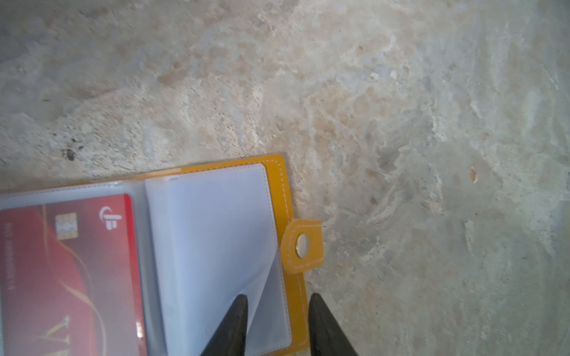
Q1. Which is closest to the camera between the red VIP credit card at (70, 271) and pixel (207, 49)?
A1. red VIP credit card at (70, 271)

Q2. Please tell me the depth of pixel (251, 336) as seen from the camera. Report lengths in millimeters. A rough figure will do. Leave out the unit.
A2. 109

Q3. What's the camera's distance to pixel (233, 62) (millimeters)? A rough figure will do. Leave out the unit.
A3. 125

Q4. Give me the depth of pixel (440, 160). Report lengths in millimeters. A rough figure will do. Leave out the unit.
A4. 147

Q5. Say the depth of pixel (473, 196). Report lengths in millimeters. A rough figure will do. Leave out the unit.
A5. 150

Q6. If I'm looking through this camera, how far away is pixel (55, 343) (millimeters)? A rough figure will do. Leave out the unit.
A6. 89

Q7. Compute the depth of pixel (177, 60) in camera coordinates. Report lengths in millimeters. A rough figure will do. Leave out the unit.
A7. 119

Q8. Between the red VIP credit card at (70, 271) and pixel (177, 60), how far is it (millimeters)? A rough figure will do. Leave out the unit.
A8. 117

